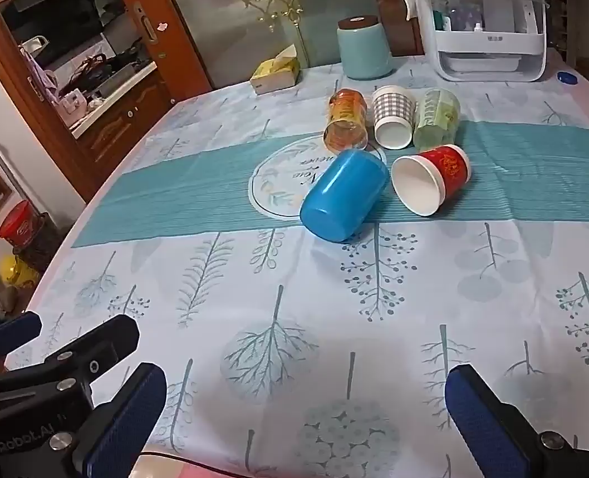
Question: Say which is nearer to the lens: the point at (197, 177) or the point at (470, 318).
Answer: The point at (470, 318)

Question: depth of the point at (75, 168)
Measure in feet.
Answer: 4.4 ft

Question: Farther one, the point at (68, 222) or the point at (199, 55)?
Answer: The point at (68, 222)

